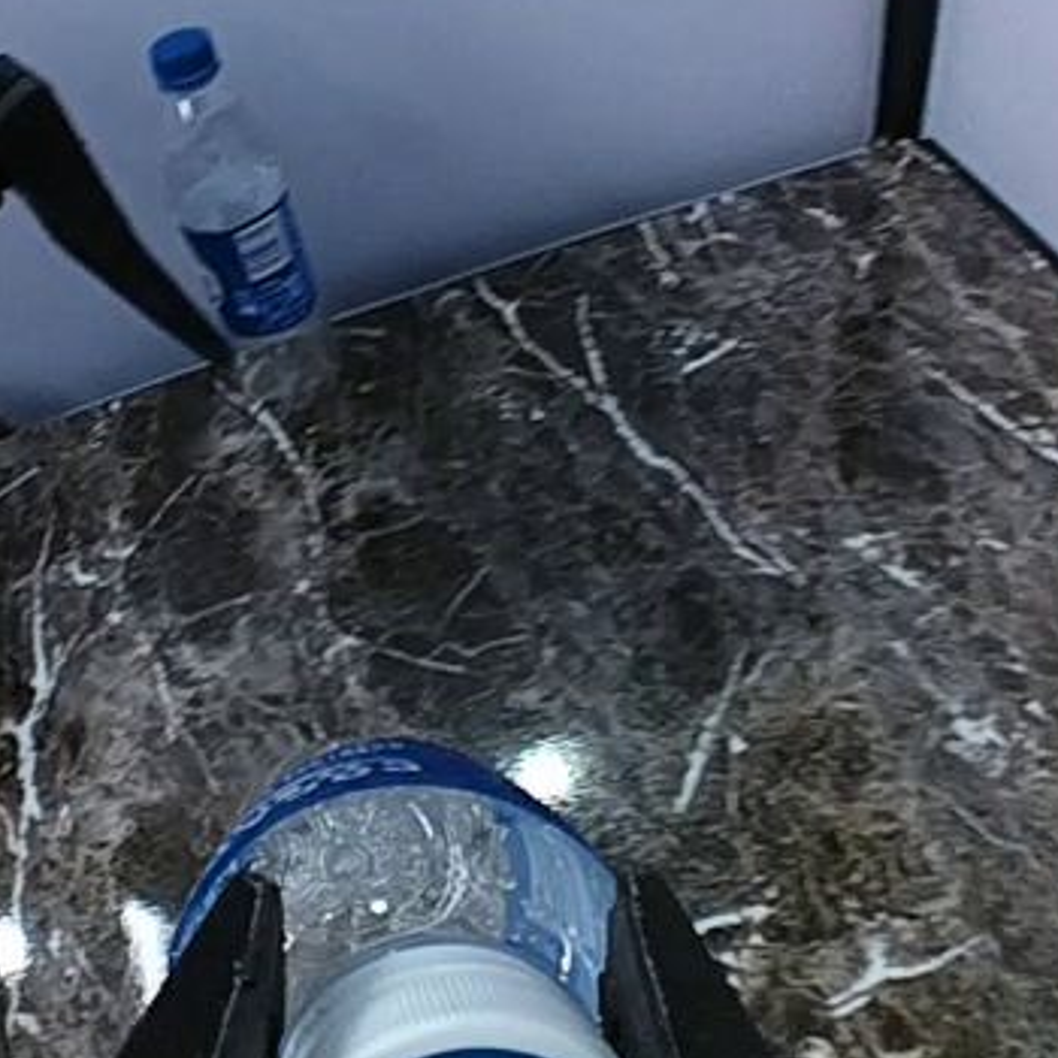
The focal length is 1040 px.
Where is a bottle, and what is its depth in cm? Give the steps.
Location: (225, 170)
Edges: (174, 201), (280, 166)
Size in the image = √((280 − 174)² + (201 − 166)²) = 112 px
Real size ≈ 5.6 cm
Depth = focal length × real size ÷ size in the image = 1040 × 5.6 ÷ 112 = 52.0 cm
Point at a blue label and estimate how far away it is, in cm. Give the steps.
Location: (261, 267)
Edges: (215, 288), (307, 257)
Size in the image = √((307 − 215)² + (288 − 257)²) = 97 px
Real size ≈ 5.1 cm
Depth = focal length × real size ÷ size in the image = 1040 × 5.1 ÷ 97 = 54.7 cm
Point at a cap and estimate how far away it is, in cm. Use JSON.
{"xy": [448, 1032], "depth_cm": 7.0}
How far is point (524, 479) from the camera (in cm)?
55.0
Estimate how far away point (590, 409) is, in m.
0.576
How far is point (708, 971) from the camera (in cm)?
7.4
